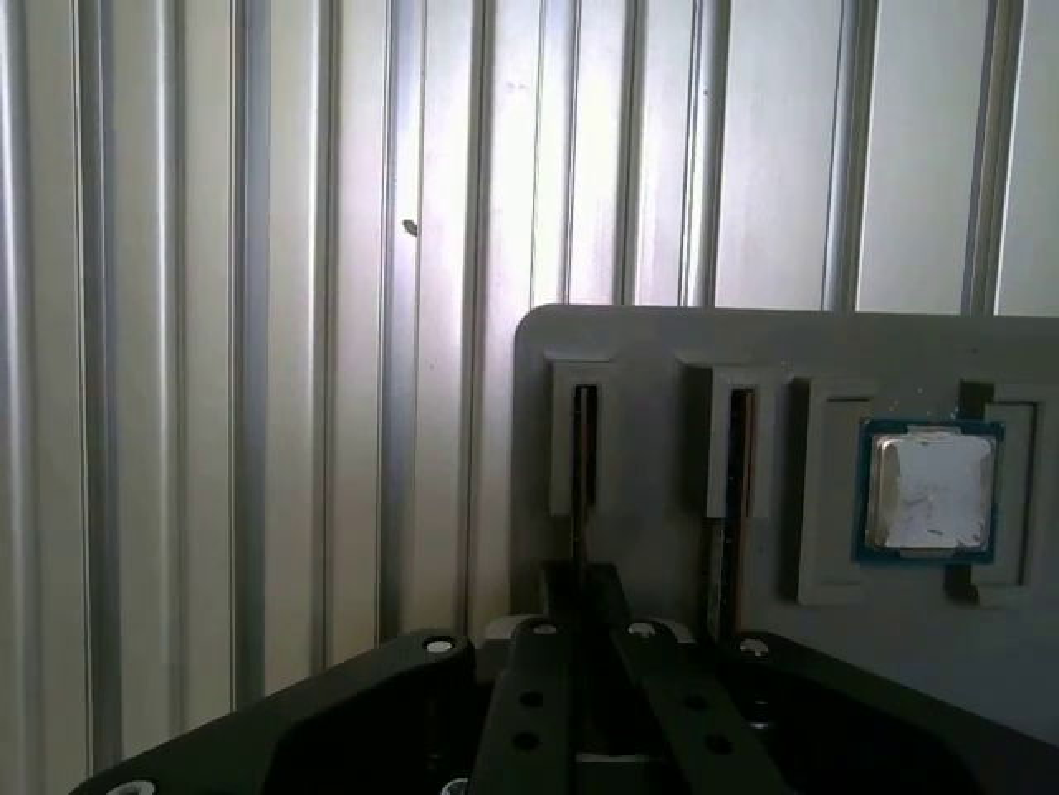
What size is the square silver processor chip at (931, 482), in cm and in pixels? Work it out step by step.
True size ≈ 3.2 cm
Edges: (927, 553), (935, 428)
Apparent size = √((935 − 927)² + (553 − 428)²) = 125 px
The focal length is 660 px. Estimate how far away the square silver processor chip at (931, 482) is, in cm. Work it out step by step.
Depth = focal length × true size / apparent size = 660 × 3.2 / 125 = 16.9 cm
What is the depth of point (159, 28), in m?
0.165
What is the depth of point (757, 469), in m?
0.150
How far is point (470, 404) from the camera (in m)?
0.176
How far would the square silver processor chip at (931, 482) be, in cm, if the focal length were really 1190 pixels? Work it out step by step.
Depth = focal length × true size / apparent size = 1190 × 3.2 / 125 = 30.5 cm
